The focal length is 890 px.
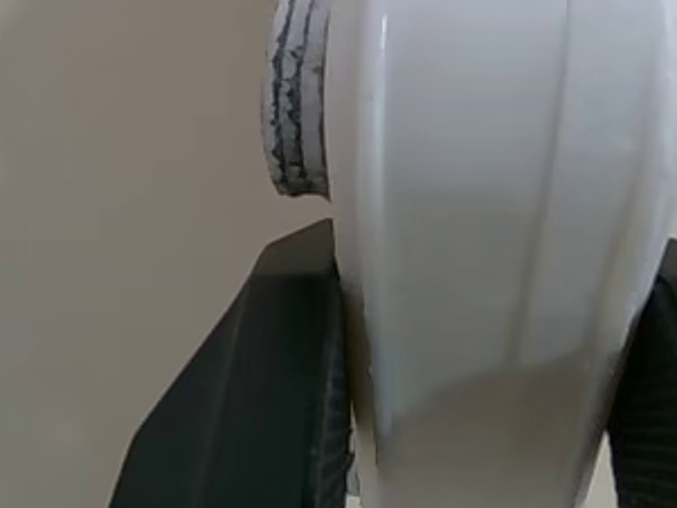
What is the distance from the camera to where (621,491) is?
0.269 feet

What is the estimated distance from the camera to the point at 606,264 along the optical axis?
0.067m

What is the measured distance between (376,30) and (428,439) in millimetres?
38

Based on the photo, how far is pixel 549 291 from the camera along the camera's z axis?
0.069m

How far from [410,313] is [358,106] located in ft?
0.058

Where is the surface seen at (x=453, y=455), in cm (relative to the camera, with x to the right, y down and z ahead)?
(1.1, 1.9, 8.3)

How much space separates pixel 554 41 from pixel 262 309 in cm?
3.1

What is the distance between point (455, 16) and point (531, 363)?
0.029 meters

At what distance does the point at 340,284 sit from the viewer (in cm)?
7.6

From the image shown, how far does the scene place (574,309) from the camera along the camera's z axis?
70 mm

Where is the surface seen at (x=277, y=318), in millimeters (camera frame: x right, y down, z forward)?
(-5, 5, 71)

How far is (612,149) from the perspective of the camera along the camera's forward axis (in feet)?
0.207

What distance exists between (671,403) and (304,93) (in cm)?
4.0

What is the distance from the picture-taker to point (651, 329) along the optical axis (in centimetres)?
7.2

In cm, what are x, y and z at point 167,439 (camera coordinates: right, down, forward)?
(-1.2, 1.3, 6.7)

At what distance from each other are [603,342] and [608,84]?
2.2cm

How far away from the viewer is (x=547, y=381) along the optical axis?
7.5 centimetres

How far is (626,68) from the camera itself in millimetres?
63
